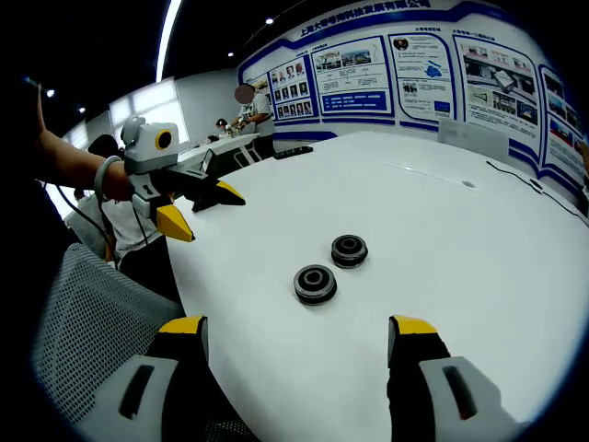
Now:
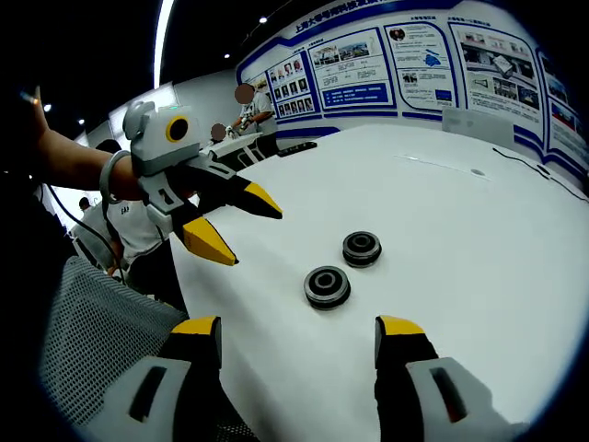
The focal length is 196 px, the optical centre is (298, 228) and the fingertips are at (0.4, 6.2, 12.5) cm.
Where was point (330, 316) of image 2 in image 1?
[318, 311]
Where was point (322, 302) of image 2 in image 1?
[310, 297]
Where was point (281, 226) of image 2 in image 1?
[269, 224]
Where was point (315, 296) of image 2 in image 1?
[303, 291]
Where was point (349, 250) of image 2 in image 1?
[337, 251]
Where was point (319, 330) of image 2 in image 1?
[308, 324]
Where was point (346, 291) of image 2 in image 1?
[333, 288]
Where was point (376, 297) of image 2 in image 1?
[363, 295]
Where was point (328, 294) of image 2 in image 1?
[315, 290]
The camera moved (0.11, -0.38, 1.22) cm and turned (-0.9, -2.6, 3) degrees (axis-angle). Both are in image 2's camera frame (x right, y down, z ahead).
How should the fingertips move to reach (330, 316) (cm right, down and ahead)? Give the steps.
In image 1: (318, 311)
Lens distortion: small
Corrected for the turn = (318, 311) rotated by (0.9, 2.6, -3) degrees = (331, 307)
Parallax in y = 307 - 316 = -9 px, too small to triangulate
Depth ≈ 16.3 cm
Right of the camera ≈ 3.0 cm
Down from the camera ≈ 8.0 cm
Offset = (right, down, depth) - fingertips = (3.0, 8.0, 16.3) - (0.4, 6.2, 12.5) = (2.6, 1.8, 3.8) cm
Between the fingers? no
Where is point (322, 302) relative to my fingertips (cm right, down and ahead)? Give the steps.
In image 1: (310, 297)
Lens distortion: small
Corrected for the turn = (310, 297) rotated by (0.9, 2.6, -3) degrees = (322, 293)
Parallax in y = 293 - 302 = -9 px, too small to triangulate
Depth ≈ 16.1 cm
Right of the camera ≈ 2.1 cm
Down from the camera ≈ 6.5 cm
Offset = (right, down, depth) - fingertips = (2.1, 6.5, 16.1) - (0.4, 6.2, 12.5) = (1.7, 0.3, 3.6) cm
Between the fingers? no
